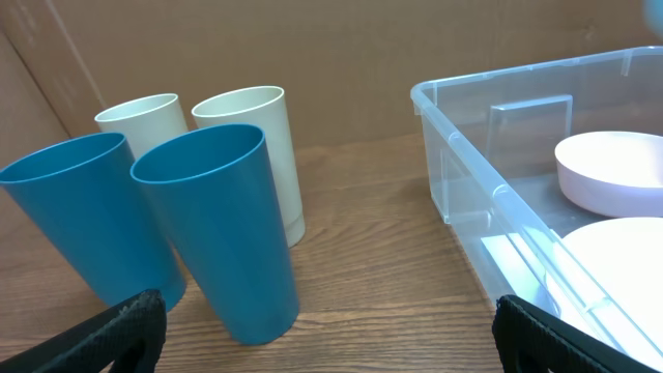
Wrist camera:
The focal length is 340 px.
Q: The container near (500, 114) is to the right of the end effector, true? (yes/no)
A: yes
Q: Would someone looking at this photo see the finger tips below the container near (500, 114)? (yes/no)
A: yes
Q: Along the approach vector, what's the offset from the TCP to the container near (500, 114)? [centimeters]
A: 31
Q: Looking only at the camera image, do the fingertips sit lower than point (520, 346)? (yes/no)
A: no
